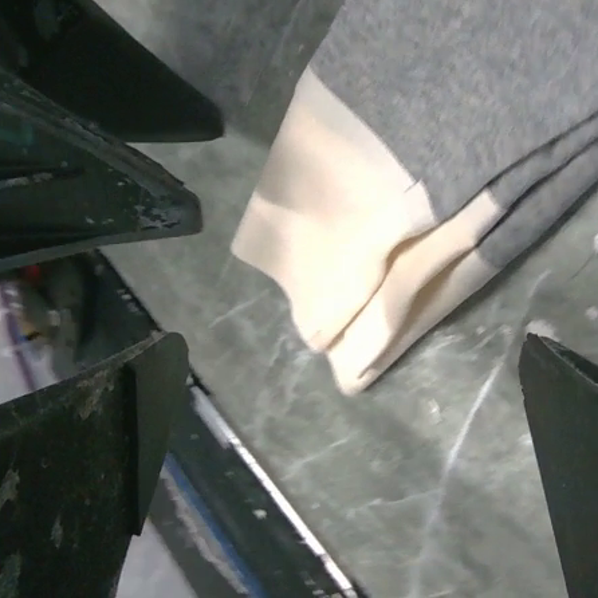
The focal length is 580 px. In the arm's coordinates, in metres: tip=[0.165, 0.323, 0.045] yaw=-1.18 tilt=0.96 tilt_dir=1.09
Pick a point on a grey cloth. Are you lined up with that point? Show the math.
Grey cloth: at (514, 62)
Where the gripper would land if lowered vertically: (416, 326)
Gap right in the picture ≈ 0.029 m
Gap up in the picture ≈ 0.068 m
Picture right, in the arm's axes = (cos(yaw), sin(yaw)) = (cos(-1.18), sin(-1.18)) = (0.381, -0.925)
Picture up, in the arm's axes = (-sin(yaw), cos(yaw)) = (0.925, 0.381)
Move = gap right × picture right + gap up × picture up = 0.029 × (0.381, -0.925) + 0.068 × (0.925, 0.381) = (0.074, -0.001) m
Target = tip + move = (0.165, 0.323) + (0.074, -0.001) = (0.239, 0.322) m
Distance to move = √(0.074² + (-0.001)²) = 0.074 m
Lined up (within 0.02 m)? 0.074 ≥ 0.02, so no
